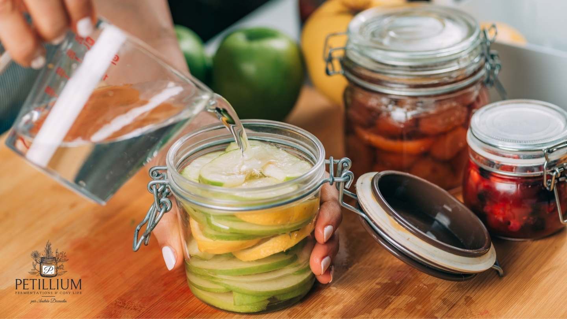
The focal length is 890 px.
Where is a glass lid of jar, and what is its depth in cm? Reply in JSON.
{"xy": [423, 225], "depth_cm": 58.8}
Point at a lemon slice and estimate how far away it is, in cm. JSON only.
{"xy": [274, 244], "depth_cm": 52.2}
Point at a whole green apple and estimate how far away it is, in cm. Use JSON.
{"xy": [259, 73], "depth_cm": 73.5}
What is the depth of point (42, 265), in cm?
61.5
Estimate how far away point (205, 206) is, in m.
0.521
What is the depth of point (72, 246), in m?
0.629
